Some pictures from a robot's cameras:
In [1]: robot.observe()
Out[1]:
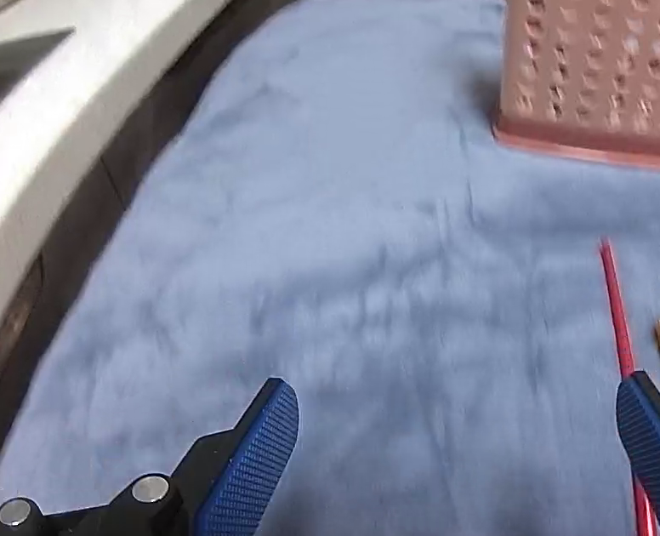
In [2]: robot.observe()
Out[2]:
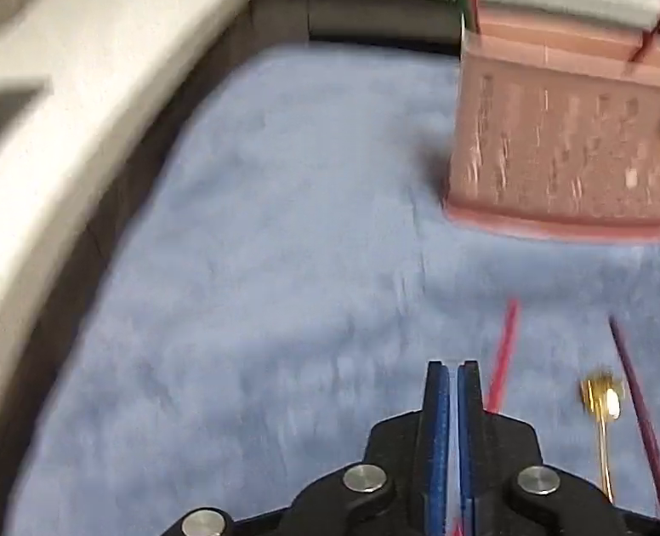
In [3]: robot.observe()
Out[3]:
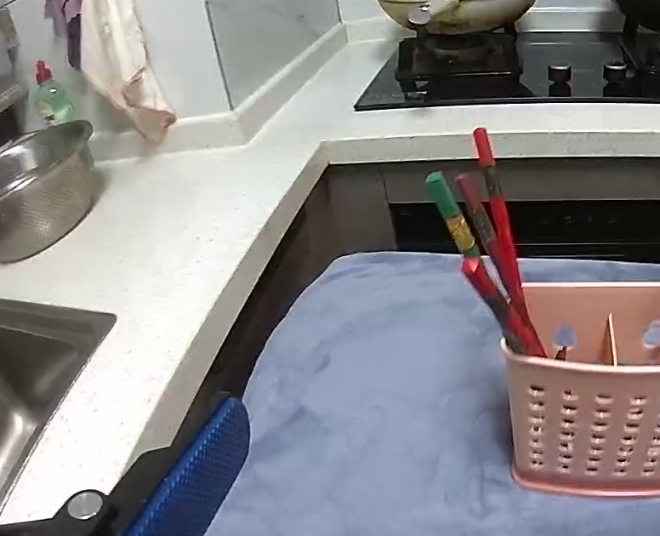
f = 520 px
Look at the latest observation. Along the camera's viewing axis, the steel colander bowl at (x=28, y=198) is 63.0cm out.
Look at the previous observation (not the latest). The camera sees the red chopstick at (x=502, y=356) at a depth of 30.1cm.
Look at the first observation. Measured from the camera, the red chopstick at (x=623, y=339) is 21.7cm away.
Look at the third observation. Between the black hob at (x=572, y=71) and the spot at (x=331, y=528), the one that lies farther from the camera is the black hob at (x=572, y=71).
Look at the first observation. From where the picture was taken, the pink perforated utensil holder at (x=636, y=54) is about 24.0cm away.
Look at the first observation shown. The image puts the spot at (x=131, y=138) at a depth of 40.6cm.
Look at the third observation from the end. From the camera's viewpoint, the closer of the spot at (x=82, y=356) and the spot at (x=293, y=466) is the spot at (x=293, y=466).
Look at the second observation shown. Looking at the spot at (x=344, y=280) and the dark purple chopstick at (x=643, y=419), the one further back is the spot at (x=344, y=280).
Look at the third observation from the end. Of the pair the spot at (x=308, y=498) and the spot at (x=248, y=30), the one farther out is the spot at (x=248, y=30).
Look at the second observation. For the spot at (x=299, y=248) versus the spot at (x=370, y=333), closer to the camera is the spot at (x=370, y=333).
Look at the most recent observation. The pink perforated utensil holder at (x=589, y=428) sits 26.3cm from the camera.
